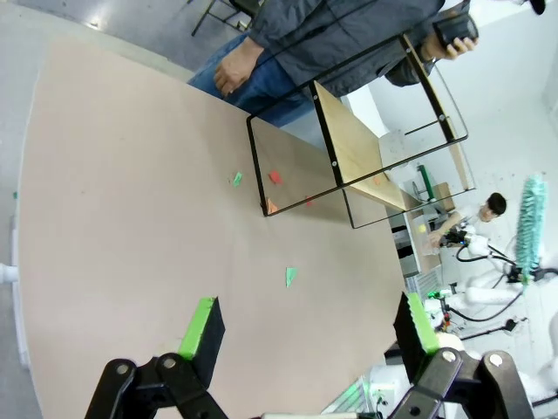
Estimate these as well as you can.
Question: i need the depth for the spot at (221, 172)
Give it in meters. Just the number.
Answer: 0.506

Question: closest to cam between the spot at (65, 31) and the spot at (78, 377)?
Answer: spot at (78, 377)

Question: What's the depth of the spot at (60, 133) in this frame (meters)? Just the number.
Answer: 0.294

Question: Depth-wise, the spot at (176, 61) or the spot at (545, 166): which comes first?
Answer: spot at (176, 61)

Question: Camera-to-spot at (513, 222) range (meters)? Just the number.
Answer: 2.742

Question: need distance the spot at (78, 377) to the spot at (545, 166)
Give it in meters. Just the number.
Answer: 3.896

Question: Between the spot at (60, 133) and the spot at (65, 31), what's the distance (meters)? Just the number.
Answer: 1.287

